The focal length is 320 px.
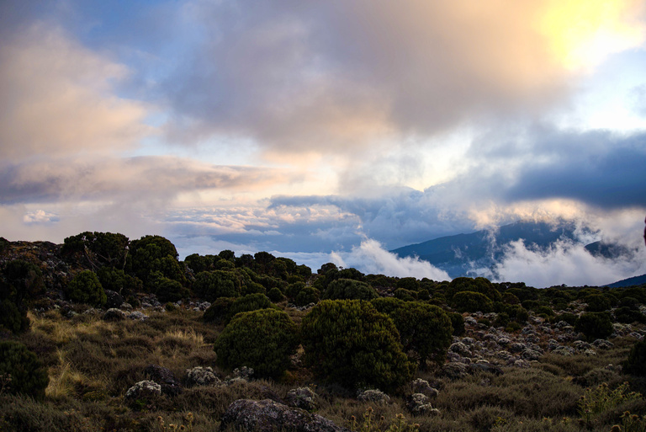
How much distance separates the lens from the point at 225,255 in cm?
4909

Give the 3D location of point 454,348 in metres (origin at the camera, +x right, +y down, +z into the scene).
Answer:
(6.12, 6.14, 14.85)

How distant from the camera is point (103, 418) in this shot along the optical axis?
5.88 m

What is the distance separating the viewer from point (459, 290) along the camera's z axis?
30.3 metres

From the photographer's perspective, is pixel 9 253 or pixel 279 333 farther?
pixel 9 253

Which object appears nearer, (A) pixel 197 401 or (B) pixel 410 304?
(A) pixel 197 401

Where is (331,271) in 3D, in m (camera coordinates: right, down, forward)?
(0.90, 5.67, 32.62)

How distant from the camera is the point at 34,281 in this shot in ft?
52.9

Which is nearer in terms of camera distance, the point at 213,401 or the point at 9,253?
the point at 213,401

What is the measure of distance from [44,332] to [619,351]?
2358 centimetres

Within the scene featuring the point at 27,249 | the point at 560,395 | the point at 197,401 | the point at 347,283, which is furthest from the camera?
the point at 27,249

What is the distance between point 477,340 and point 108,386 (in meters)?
16.8

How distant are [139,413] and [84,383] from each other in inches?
112

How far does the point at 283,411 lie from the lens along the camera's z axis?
217 inches

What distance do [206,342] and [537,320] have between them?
22619mm

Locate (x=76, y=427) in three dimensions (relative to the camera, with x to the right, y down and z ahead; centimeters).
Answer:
(-406, 347, 525)

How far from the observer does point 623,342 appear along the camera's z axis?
16031 mm

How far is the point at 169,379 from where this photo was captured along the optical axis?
26.3ft

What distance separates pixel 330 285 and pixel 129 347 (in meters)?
10.4

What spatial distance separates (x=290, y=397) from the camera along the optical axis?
25.8ft

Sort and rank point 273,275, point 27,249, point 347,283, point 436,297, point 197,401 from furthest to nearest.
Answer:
1. point 273,275
2. point 436,297
3. point 27,249
4. point 347,283
5. point 197,401

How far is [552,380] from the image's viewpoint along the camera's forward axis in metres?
9.84

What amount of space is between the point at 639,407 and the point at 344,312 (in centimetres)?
701
